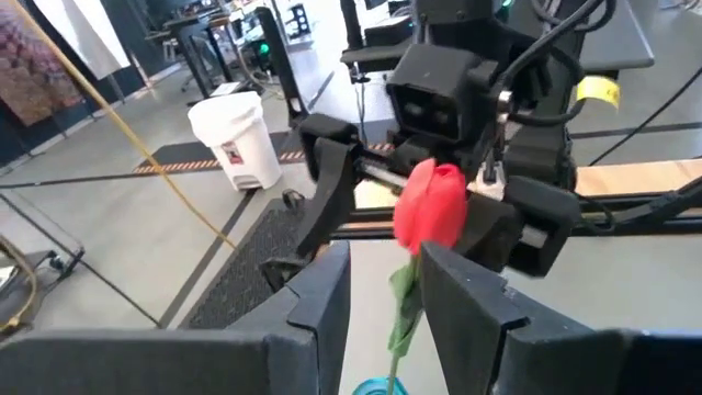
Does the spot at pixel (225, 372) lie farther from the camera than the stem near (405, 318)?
No

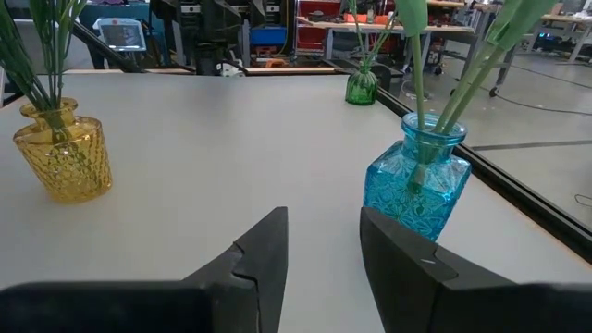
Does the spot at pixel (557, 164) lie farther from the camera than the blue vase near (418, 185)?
Yes

